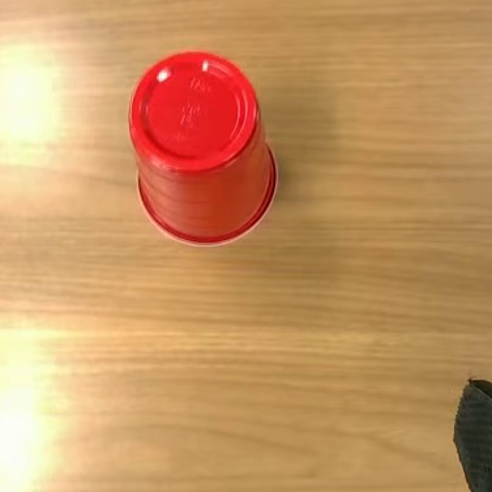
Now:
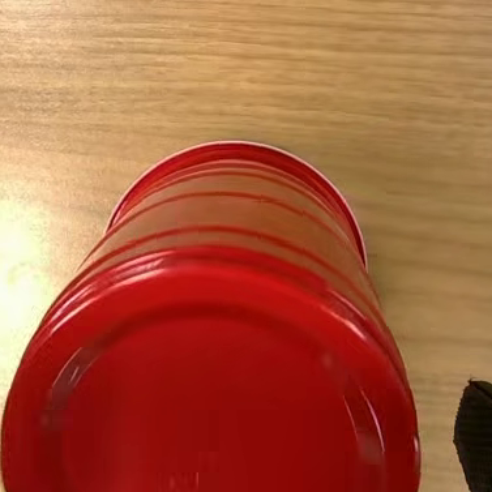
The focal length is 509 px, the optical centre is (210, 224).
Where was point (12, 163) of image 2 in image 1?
[92, 130]
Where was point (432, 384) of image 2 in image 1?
[319, 223]
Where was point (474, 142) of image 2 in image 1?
[318, 101]
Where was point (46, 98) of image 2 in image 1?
[110, 98]
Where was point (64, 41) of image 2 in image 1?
[119, 73]
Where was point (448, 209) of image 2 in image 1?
[311, 132]
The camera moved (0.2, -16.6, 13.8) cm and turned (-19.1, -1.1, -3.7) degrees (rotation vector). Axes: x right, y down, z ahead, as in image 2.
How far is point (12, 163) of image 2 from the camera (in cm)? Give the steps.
Same point in image 1: (92, 130)
Lens distortion: small
Corrected for the turn = (92, 130) rotated by (19.1, 1.1, 3.7) degrees = (100, -72)
Parallax in y = -72 − 163 = -235 px
Pixels from centre = -72 − 224 = -296 px
Depth = (focal length × move down − pixels from centre × move ahead) / parallax = (509 × (-16.6) − (-296) × 13.8) / (-235) = (-8449.4 − (-4084.8)) / (-235) = -4364.6 / (-235) = 18.6 cm
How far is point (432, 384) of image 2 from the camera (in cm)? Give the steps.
Same point in image 1: (319, 223)
Lens distortion: small
Corrected for the turn = (319, 223) rotated by (19.1, 1.1, 3.7) degrees = (341, 54)
Parallax in y = 54 − 384 = -330 px
Pixels from centre = 54 − 224 = -170 px
Depth = (focal length × move down − pixels from centre × move ahead) / parallax = (509 × (-16.6) − (-170) × 13.8) / (-330) = (-8449.4 − (-2346)) / (-330) = -6103.4 / (-330) = 18.5 cm
